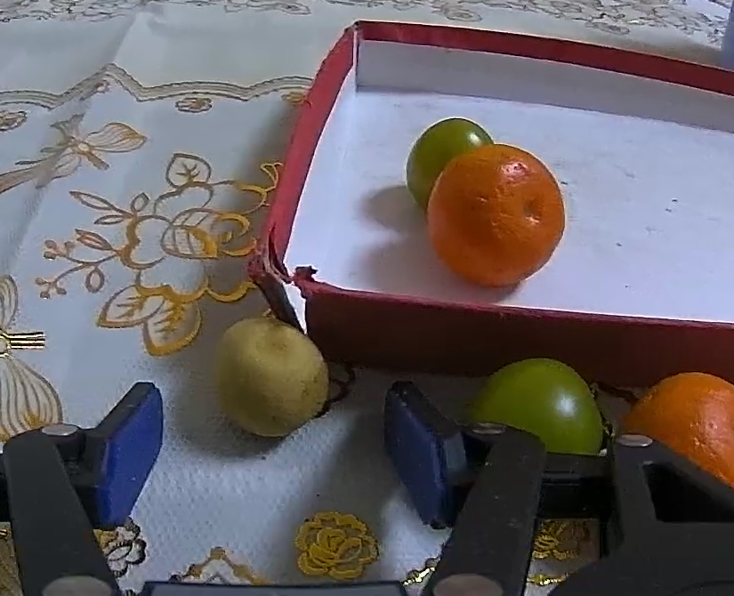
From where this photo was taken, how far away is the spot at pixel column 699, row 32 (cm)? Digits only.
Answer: 47.8
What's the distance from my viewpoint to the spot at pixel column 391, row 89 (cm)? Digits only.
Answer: 31.8
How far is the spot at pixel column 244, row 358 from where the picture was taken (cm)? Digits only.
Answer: 15.7
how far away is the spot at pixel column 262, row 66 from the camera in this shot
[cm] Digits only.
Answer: 34.3
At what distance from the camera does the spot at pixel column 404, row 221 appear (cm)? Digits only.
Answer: 23.8
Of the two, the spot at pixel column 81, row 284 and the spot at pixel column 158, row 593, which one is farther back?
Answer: spot at pixel column 81, row 284
